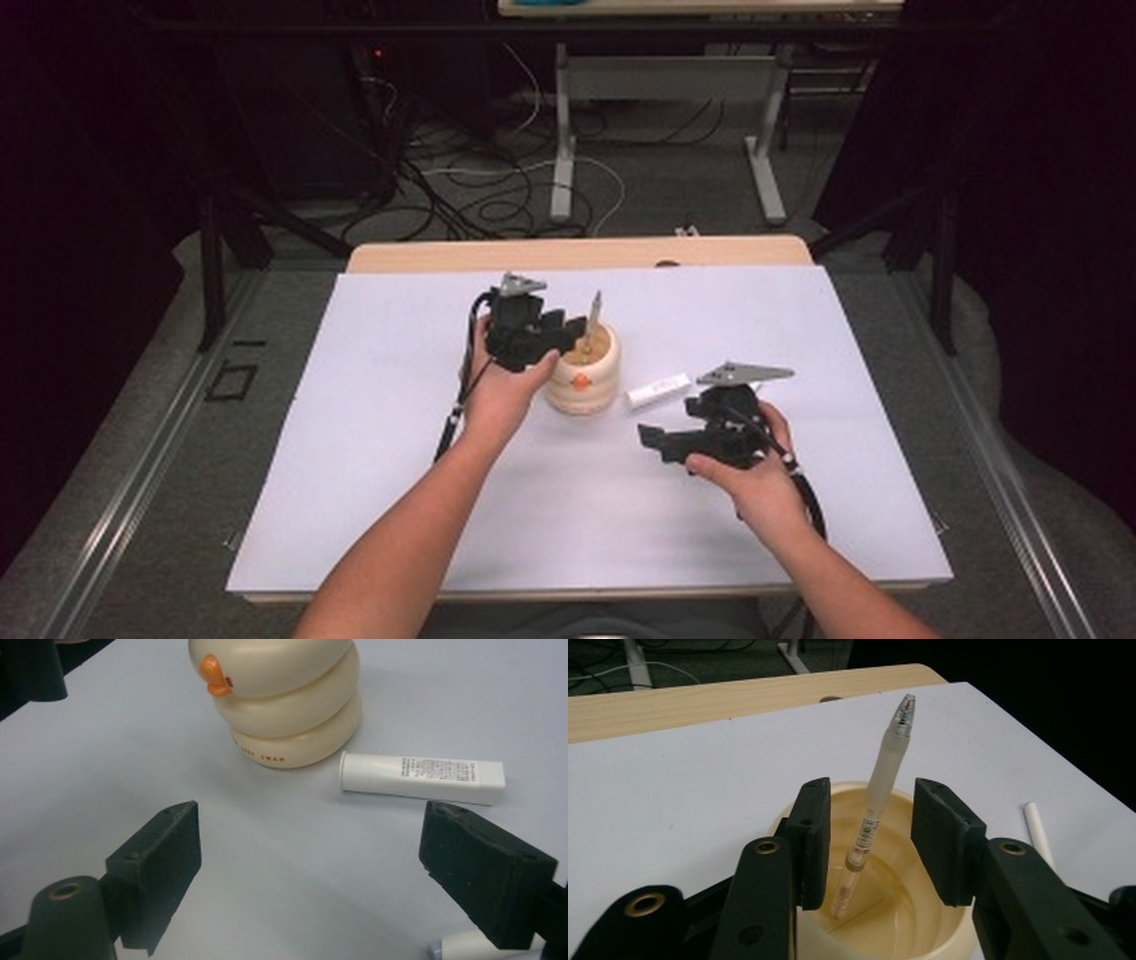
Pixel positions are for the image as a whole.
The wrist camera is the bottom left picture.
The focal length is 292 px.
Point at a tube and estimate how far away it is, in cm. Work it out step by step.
Pixel: (420, 777)
Edge pixels: (420, 797), (423, 758)
Apparent span = √((423 - 420)² + (797 - 758)²) = 39 px
Real span ≈ 2.3 cm
Distance from the camera = focal length × real span / apparent span = 292 × 2.3 / 39 = 17.2 cm
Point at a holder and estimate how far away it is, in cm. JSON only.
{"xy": [288, 700], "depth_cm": 16.5}
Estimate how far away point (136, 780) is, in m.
0.260
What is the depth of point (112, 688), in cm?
36.9
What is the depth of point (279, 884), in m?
0.173
